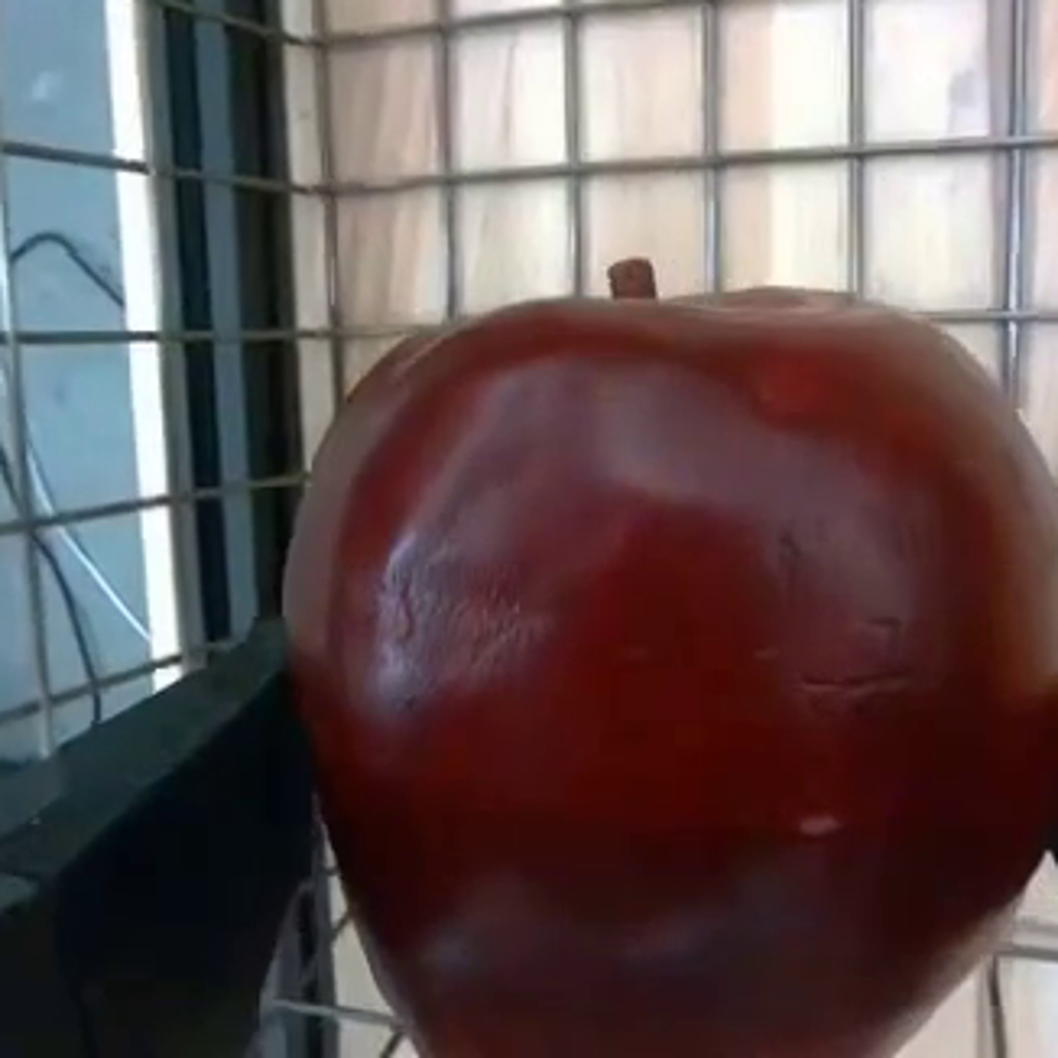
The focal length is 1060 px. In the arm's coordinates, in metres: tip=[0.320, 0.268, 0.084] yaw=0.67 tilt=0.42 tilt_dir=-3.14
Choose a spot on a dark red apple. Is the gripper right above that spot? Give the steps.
Dark red apple: pixel (689, 670)
Where the gripper would land: (678, 666)
Offset right in the picture ≈ 0.009 m
Offset up in the picture ≈ 0.010 m
Picture right, in the arm's axes = (cos(yaw), sin(yaw)) = (cos(0.67), sin(0.67)) = (0.784, 0.621)
Picture up, in the arm's axes = (-sin(yaw), cos(yaw)) = (-0.621, 0.784)
Move = offset right * picture right + offset up * picture up = 0.009 * (0.784, 0.621) + 0.010 * (-0.621, 0.784) = (0.001, 0.013) m
Target = tip + move = (0.320, 0.268) + (0.001, 0.013) = (0.321, 0.281) m
Length of the move = sqrt(0.001^2 + 0.013^2) = 0.013 m
Lined up (within 0.02 m)? 0.013 < 0.02, so yes
